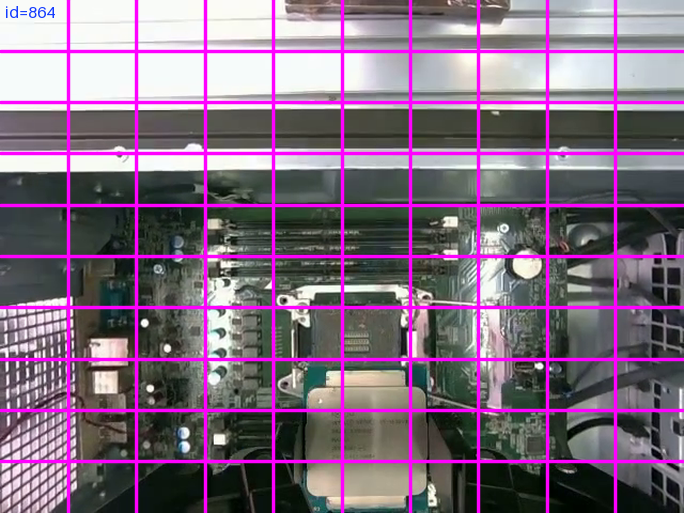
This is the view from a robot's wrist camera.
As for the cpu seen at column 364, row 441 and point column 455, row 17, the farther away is point column 455, row 17.
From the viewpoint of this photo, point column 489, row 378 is 284 millimetres away.
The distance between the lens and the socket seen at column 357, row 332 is 279 millimetres.
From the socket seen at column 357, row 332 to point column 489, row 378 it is 95 millimetres.
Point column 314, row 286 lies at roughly 280 millimetres from the camera.
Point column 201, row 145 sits 130 millimetres from the camera.
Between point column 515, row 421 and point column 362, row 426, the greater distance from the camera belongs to point column 515, row 421.
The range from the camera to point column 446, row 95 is 305 millimetres.
